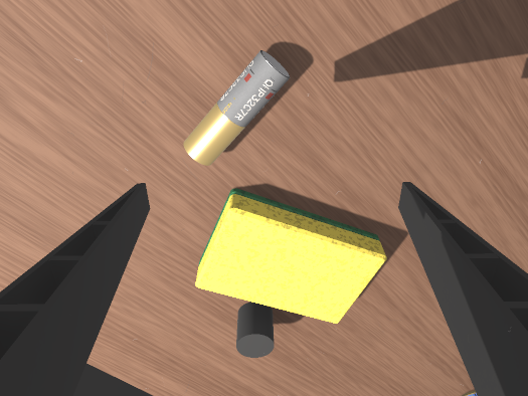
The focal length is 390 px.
| left or right from the jaws to the battery | Left |
| left or right from the jaws to the cap | Left |
| left or right from the jaws to the point at (x=85, y=141) | Left |
| left or right from the jaws to the point at (x=493, y=143) | Right |
| left or right from the jaws to the point at (x=304, y=170) | Right |
| fingers-to-cap vertical offset, tool frame | Down by 0.166 m |
| gripper lateral delta to the sponge | Right by 0.009 m |
| estimated depth of the point at (x=85, y=141) | 0.237 m |
